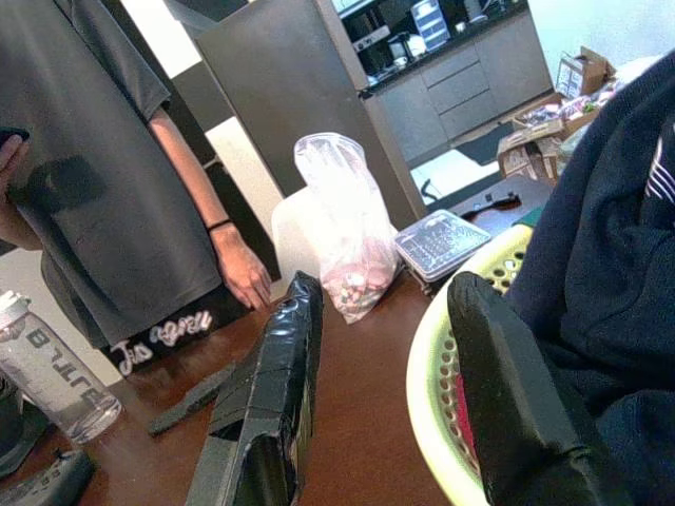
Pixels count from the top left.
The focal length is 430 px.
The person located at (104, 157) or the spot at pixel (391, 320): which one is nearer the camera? the spot at pixel (391, 320)
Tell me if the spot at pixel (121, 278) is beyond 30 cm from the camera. yes
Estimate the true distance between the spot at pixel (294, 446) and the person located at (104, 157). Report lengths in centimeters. about 76.8 cm
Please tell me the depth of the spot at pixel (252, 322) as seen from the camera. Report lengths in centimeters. about 71.2 cm
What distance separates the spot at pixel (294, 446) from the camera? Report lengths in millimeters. about 70 mm
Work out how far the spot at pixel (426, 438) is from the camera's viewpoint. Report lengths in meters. about 0.210 m
